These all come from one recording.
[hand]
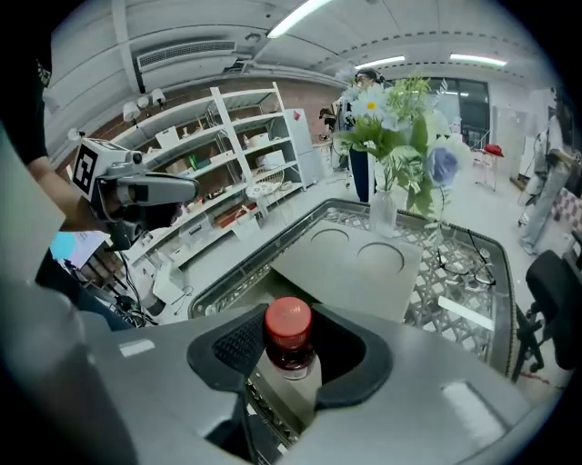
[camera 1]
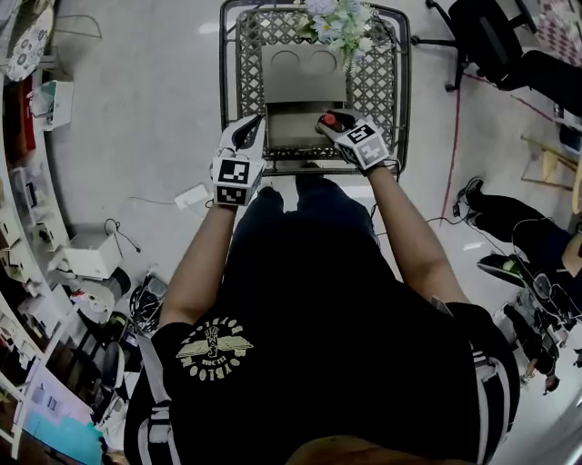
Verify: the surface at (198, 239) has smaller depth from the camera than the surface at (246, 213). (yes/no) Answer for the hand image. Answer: Yes
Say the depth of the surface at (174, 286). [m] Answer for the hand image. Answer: 1.29 m
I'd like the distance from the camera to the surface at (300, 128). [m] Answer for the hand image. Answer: 2.11 m
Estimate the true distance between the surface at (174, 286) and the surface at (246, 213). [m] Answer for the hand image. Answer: 1.42 m
